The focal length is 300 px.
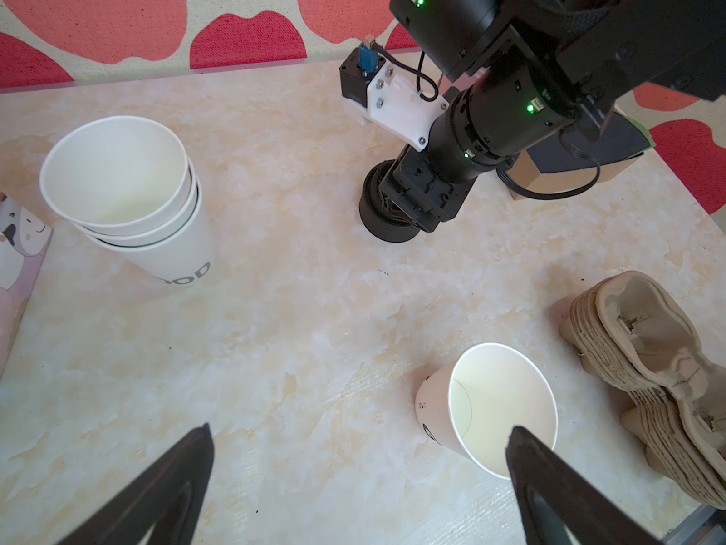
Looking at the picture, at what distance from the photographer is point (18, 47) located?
365 millimetres

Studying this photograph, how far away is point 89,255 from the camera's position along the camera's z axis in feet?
1.046

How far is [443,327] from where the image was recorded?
366 millimetres

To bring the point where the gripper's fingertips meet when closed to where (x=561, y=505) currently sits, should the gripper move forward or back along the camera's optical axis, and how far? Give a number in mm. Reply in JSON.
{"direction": "back", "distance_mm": 23}

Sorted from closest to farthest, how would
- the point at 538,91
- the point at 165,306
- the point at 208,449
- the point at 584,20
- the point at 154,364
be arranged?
the point at 208,449 < the point at 584,20 < the point at 538,91 < the point at 154,364 < the point at 165,306

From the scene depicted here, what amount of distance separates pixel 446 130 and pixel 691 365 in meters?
0.335

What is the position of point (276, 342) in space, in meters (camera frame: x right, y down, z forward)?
(-0.092, 0.069, 0.324)

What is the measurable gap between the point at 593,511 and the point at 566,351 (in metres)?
0.385

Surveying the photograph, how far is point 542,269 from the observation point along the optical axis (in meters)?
0.424

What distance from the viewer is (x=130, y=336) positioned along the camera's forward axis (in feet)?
0.981

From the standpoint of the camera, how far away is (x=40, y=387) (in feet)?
0.888

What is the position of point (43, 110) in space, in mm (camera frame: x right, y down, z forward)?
(-399, -189, 369)

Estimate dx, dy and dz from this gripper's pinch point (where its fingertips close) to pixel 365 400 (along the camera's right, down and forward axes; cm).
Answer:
(0.4, 7.5, 22.5)

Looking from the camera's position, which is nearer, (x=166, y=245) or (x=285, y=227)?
(x=166, y=245)

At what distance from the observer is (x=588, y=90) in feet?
0.498

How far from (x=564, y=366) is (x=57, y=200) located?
1.656 feet

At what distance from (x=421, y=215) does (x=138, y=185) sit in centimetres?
25.5

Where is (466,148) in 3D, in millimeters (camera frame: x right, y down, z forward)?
(75, -85, 222)

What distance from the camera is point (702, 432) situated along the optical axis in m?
0.327

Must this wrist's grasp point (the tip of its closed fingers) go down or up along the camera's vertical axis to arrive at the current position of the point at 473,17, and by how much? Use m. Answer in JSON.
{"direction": "up", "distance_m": 0.174}

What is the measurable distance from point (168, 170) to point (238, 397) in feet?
0.670

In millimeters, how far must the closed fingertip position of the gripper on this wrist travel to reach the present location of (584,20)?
191

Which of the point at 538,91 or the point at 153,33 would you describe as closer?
the point at 538,91

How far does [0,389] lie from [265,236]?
0.864 ft

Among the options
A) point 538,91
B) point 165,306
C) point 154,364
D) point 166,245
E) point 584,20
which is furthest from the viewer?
point 165,306

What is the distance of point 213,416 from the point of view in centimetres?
28.9

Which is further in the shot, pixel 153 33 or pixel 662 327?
pixel 153 33
